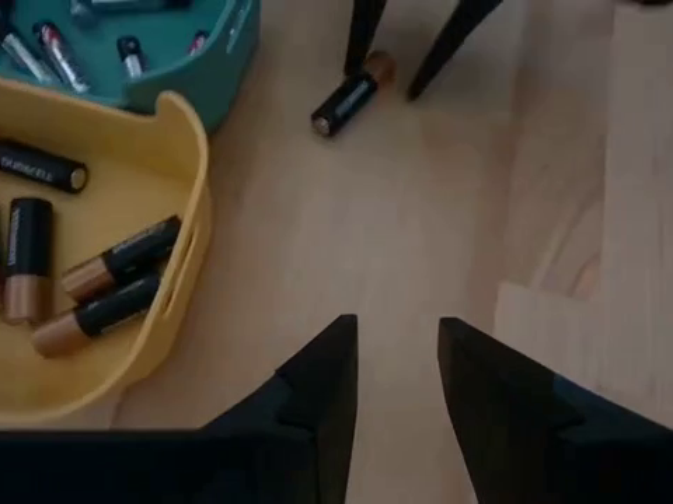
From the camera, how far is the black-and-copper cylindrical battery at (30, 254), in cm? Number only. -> 16.8
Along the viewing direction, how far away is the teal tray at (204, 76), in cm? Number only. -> 16.3
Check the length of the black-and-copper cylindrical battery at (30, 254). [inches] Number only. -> 1.9
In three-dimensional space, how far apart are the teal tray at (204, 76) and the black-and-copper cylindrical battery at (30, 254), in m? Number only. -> 0.093
